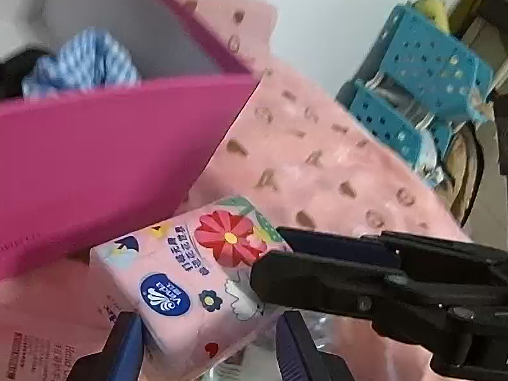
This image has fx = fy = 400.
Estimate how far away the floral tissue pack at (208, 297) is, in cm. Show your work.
Physical span ≈ 5.4 cm
Opposite edges: (169, 218), (236, 352)
Span in pixels = √((236 − 169)² + (352 − 218)²) = 150 px
Depth = focal length × physical span ÷ span in pixels = 400 × 5.4 ÷ 150 = 14.4 cm
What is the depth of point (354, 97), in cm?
86.4
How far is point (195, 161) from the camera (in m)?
0.20
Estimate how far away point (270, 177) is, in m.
0.30
